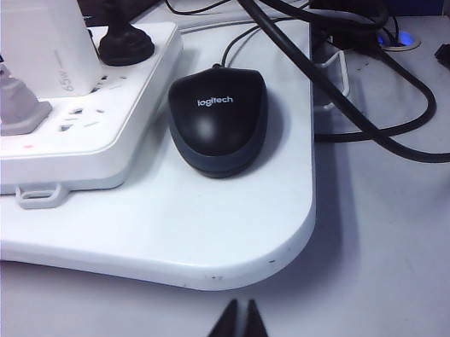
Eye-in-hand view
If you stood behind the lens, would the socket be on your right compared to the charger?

yes

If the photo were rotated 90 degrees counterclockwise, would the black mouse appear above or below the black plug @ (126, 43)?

above

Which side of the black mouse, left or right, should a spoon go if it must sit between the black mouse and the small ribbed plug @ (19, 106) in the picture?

left

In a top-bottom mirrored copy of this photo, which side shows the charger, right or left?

left

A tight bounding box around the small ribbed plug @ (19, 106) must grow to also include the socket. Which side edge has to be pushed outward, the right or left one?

right

